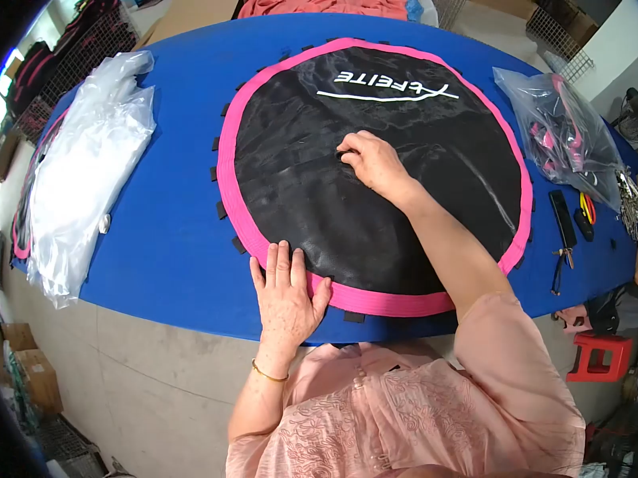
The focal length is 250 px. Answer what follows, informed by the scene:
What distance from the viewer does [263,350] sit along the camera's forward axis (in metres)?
0.350

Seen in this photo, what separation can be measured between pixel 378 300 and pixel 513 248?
0.320 m

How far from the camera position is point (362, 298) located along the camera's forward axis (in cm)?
38.4

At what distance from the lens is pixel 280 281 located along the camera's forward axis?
370mm

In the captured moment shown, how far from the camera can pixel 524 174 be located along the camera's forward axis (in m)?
0.431

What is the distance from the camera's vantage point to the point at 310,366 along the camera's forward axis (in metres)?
0.422

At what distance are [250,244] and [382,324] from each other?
0.867 feet

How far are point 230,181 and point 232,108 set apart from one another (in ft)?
0.587

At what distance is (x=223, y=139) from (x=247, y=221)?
19.5 cm

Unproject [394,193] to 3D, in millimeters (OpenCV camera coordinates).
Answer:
(116, -70, 361)

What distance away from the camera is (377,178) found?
0.373 m

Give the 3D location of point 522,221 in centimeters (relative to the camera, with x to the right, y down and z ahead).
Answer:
(44.8, -3.9, 40.6)

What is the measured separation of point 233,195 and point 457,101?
0.584 m

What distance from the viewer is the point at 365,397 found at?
0.240m

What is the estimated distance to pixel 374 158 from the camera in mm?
369

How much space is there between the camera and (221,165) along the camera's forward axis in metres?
0.448

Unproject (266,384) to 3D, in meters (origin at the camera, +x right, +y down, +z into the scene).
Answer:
(-0.088, 0.229, 0.335)

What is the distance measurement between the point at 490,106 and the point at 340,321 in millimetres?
685
